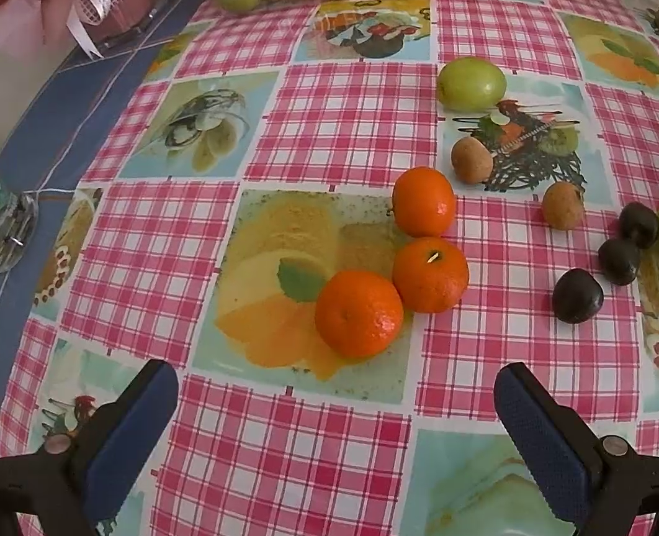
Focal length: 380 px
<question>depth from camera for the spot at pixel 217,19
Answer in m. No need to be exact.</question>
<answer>The camera sees the spot at pixel 217,19 at a depth of 0.36 m.</answer>
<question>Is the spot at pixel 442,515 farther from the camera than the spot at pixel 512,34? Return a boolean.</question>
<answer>False</answer>
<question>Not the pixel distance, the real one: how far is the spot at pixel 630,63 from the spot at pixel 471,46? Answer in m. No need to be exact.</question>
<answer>The spot at pixel 630,63 and the spot at pixel 471,46 are 0.16 m apart.</answer>
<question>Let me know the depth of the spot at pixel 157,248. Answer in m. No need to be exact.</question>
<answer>Seen from the camera, the spot at pixel 157,248 lies at a depth of 0.23 m.</answer>
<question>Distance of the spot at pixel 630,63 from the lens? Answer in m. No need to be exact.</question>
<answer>The camera is separated from the spot at pixel 630,63 by 0.23 m.</answer>
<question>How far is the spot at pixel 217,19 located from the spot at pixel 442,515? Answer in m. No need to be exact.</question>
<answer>A string stretched from the spot at pixel 217,19 to the spot at pixel 442,515 would measure 0.49 m.</answer>
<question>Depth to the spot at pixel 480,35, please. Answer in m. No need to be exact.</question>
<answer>Looking through the camera, the spot at pixel 480,35 is about 0.26 m away.</answer>
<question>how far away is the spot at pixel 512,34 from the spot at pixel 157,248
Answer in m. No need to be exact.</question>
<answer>The 3D distance between the spot at pixel 157,248 and the spot at pixel 512,34 comes to 0.33 m.</answer>
